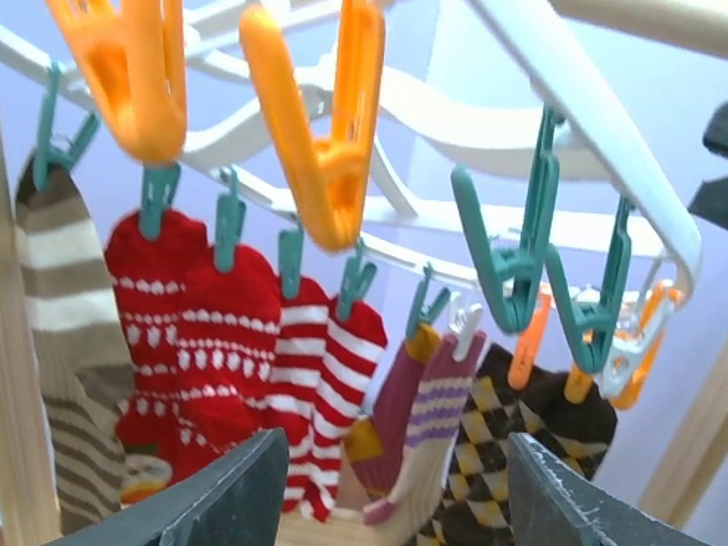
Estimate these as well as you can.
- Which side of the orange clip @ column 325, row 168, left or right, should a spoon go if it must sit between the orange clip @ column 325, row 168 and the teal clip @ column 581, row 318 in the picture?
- Right
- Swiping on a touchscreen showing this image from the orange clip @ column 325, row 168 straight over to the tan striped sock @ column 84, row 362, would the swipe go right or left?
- Left
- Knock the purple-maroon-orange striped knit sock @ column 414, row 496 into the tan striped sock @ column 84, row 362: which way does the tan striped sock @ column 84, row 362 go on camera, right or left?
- Left
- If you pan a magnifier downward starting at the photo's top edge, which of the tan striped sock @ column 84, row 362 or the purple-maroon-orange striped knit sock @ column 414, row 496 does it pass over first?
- The tan striped sock
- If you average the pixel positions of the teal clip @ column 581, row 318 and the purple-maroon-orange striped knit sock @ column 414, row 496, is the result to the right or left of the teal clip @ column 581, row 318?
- Left
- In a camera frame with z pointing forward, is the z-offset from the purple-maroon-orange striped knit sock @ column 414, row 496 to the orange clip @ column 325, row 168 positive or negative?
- Negative
